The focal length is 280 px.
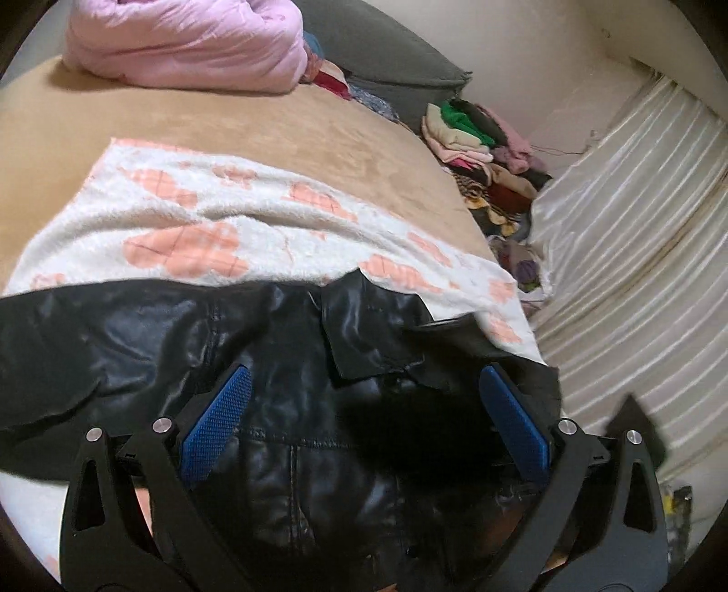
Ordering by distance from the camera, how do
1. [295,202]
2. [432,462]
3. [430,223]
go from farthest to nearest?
[430,223] > [295,202] > [432,462]

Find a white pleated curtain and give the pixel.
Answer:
(627, 254)

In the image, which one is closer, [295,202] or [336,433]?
[336,433]

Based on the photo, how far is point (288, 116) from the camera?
66.7 centimetres

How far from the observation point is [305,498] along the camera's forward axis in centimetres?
18.9

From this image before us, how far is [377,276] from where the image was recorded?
0.43m

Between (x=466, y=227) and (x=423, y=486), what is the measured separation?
860 mm

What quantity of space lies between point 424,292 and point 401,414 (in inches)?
9.22

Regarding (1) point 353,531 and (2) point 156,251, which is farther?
(2) point 156,251

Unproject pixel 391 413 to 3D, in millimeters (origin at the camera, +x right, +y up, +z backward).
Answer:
(32, -138, -296)

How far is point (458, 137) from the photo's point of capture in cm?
138.8

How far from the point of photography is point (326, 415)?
254mm

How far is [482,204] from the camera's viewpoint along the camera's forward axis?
1.57 meters

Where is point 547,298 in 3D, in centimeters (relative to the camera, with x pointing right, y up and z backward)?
(118.4, -4.8, -152.4)

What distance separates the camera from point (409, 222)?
650 mm

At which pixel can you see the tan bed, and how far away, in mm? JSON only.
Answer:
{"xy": [272, 136], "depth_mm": 541}

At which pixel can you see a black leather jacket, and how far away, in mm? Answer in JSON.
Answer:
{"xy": [291, 364], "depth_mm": 258}

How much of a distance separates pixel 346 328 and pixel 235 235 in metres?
0.17

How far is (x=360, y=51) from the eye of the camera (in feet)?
4.09

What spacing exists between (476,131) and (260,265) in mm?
1629

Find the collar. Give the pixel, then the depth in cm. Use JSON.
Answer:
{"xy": [359, 332], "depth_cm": 31.8}

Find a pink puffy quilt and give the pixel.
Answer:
(181, 41)
